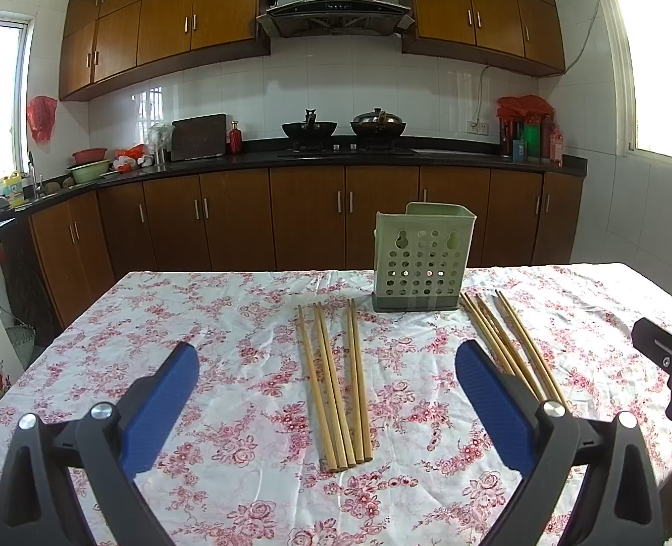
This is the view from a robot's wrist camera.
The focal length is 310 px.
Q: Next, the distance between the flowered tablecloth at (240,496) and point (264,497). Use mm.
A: 19 mm
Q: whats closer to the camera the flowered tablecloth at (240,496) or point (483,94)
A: The flowered tablecloth at (240,496) is closer.
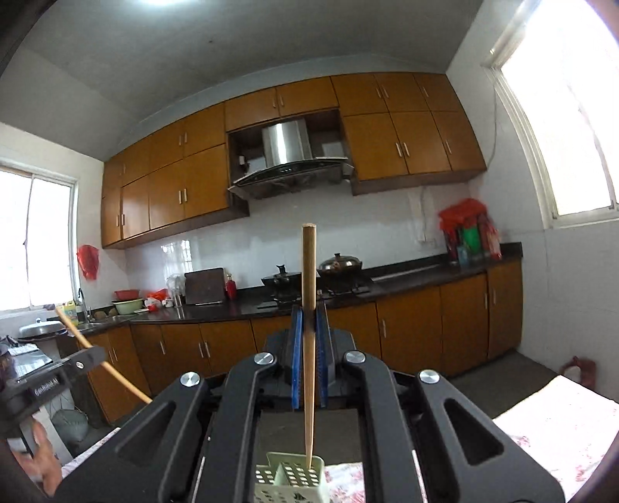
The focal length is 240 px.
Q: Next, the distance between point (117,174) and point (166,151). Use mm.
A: 734 mm
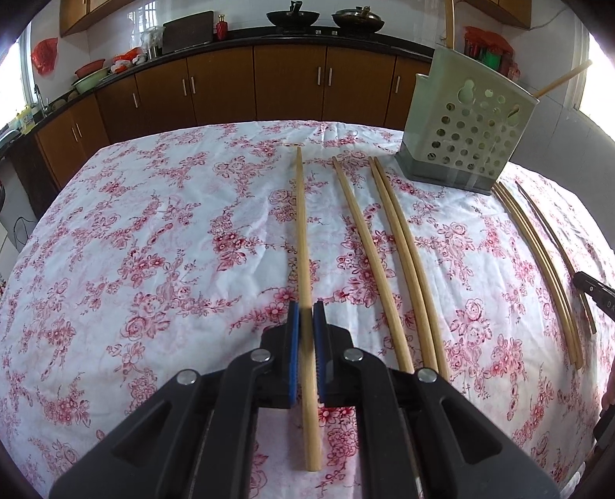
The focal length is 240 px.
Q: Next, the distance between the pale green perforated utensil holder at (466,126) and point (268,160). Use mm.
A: 205 mm
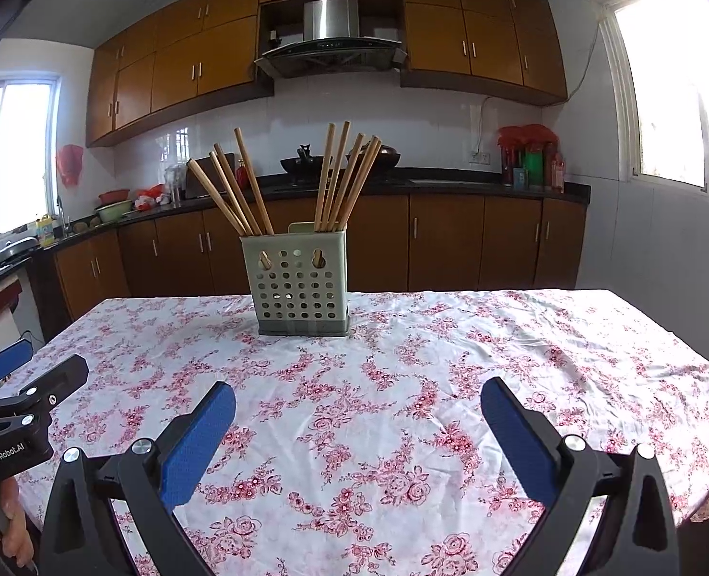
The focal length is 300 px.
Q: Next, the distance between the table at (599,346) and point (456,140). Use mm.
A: 1919 mm
